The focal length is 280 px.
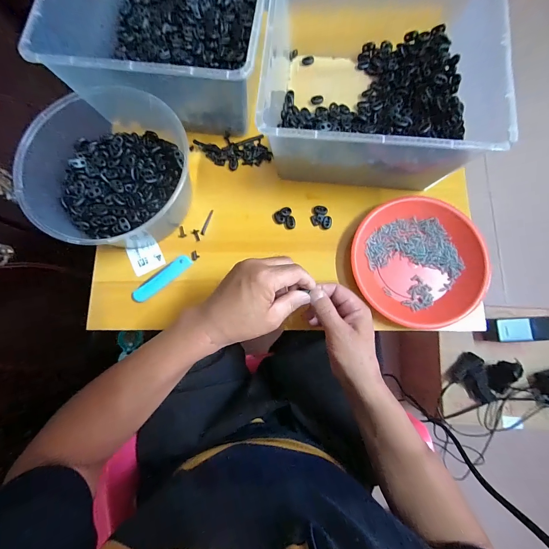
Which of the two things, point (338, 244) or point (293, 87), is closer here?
point (338, 244)

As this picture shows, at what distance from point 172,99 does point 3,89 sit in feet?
0.84

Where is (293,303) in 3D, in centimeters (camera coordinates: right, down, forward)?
(2.1, 3.3, 32.3)

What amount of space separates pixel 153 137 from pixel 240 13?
0.793 feet

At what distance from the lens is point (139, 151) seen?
1.456 ft

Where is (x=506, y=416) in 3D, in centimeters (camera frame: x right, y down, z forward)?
(53.6, 32.8, 65.0)

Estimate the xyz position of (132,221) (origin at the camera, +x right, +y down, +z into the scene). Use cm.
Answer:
(-20.6, -7.7, 40.7)

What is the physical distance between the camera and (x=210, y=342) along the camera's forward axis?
0.950 ft

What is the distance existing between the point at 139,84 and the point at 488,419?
961 millimetres

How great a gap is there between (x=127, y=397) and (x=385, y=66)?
0.63 metres

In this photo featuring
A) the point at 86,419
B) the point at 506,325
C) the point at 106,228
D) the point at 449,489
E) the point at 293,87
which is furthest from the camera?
the point at 506,325

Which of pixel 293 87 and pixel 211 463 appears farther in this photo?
pixel 293 87

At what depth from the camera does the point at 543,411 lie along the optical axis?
654 mm

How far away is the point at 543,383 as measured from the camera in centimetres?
63.0

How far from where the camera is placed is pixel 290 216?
1.484ft

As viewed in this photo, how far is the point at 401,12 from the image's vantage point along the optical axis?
479 mm

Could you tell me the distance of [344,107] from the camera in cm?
48.5

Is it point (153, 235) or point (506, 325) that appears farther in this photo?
point (506, 325)

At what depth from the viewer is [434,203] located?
1.403 feet

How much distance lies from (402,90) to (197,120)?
346 mm

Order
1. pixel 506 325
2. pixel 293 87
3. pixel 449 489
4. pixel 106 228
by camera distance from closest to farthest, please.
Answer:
pixel 449 489 < pixel 106 228 < pixel 293 87 < pixel 506 325

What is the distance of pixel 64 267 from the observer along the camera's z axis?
55.1 cm

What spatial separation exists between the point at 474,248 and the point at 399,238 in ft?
0.35
